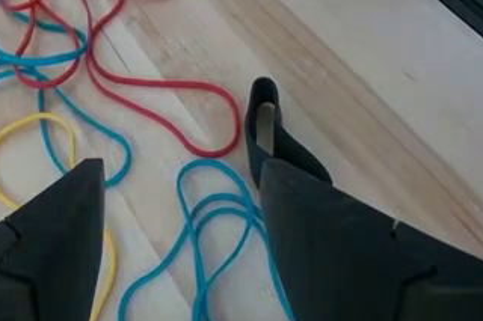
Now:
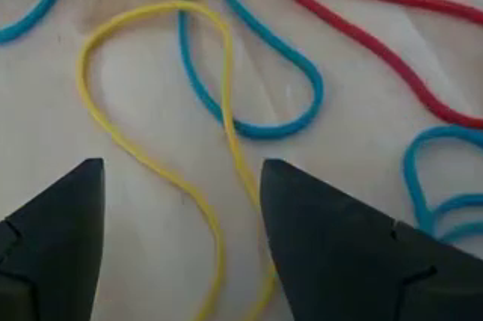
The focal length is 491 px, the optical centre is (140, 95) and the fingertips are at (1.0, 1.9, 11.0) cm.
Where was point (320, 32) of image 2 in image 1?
[126, 115]
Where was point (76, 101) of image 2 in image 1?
out of view
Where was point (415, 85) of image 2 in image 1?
[181, 137]
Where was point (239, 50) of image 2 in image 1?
[79, 137]
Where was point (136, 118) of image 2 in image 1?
[25, 193]
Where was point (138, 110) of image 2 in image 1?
[27, 187]
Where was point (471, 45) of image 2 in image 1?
[210, 105]
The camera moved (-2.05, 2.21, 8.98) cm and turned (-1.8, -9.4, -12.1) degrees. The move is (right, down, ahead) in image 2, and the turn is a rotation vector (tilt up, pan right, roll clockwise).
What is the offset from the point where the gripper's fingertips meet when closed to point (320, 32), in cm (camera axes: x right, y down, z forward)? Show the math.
In image 1: (126, 115)
Lens distortion: small
Without the rotation = (126, 115) rotated by (1.8, 9.4, 12.1) degrees = (204, 105)
Parallax in x = 204 − 320 = -116 px
Pixels from centre = 204 − 140 = 64 px
Depth = (focal length × move right − pixels from centre × move ahead) ÷ parallax = (491 × (-2.05) − 64 × 8.98) ÷ (-116) = (-1006.55 − 574.72) ÷ (-116) = -1581.27 ÷ (-116) = 13.6 cm
Right of the camera = (x − centre x) × depth ÷ focal length = (320 − 140) × 13.6 ÷ 491 = 5.0 cm
Down from the camera = (y − centre y) × depth ÷ focal length = (32 − 95) × 13.6 ÷ 491 = -1.7 cm
From the fingertips = (right, down, depth) − fingertips = (5.0, -1.7, 13.6) − (1.0, 1.9, 11.0) = (4.0, -3.6, 2.6) cm
Is that point where the fingertips would close? no
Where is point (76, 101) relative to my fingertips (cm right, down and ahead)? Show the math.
In image 1: out of view, so can't triangulate
Estimated depth ≈ 13.4 cm
Right of the camera = (x − centre x) × depth ÷ focal length = (76 − 140) × 13.4 ÷ 491 = -1.7 cm
Down from the camera = (y − centre y) × depth ÷ focal length = (101 − 95) × 13.4 ÷ 491 = 0.2 cm
From the fingertips = (right, down, depth) − fingertips = (-1.7, 0.2, 13.4) − (1.0, 1.9, 11.0) = (-2.7, -1.7, 2.4) cm
Is that point where the fingertips would close? no
